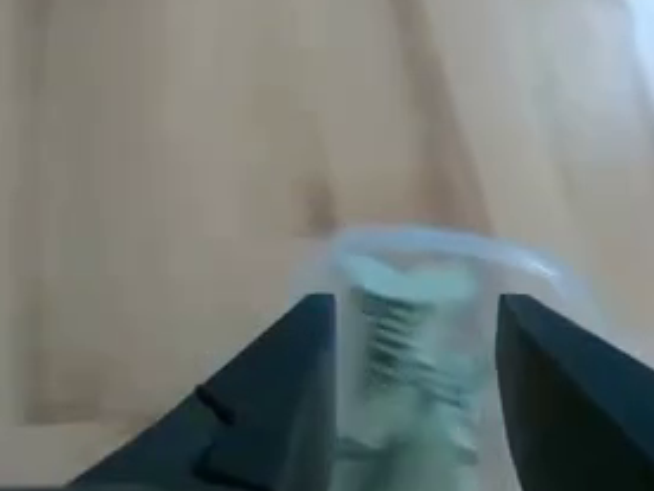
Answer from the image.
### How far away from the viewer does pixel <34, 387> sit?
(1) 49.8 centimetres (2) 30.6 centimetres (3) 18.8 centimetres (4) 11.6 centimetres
3

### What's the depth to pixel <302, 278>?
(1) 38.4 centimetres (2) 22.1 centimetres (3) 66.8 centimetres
2

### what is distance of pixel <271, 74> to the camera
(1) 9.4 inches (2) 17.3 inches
1

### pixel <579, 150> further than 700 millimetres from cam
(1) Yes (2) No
2

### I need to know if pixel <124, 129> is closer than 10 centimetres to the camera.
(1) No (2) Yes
1

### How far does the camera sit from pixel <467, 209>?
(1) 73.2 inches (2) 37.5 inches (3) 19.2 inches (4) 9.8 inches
4

